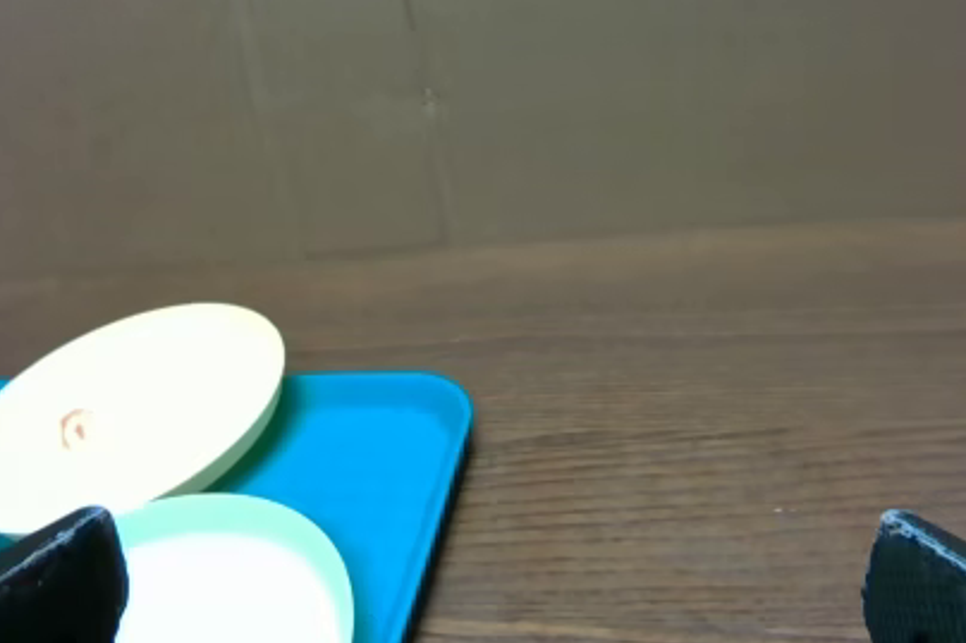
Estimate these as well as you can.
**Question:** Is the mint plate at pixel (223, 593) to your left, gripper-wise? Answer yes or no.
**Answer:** yes

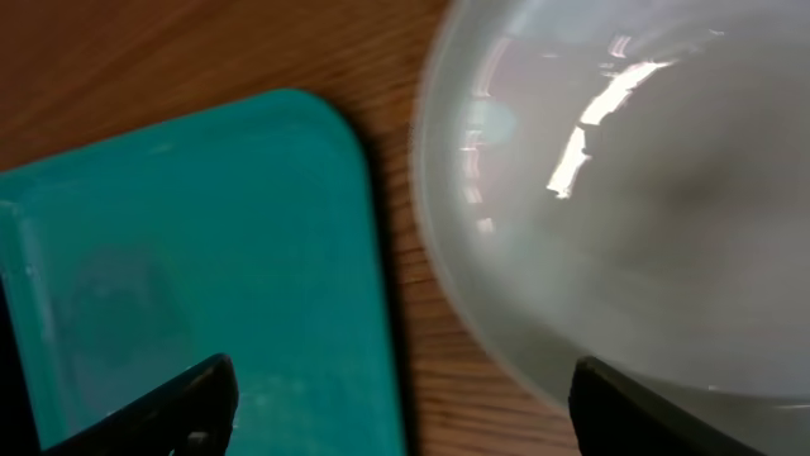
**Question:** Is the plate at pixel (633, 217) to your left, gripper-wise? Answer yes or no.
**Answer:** no

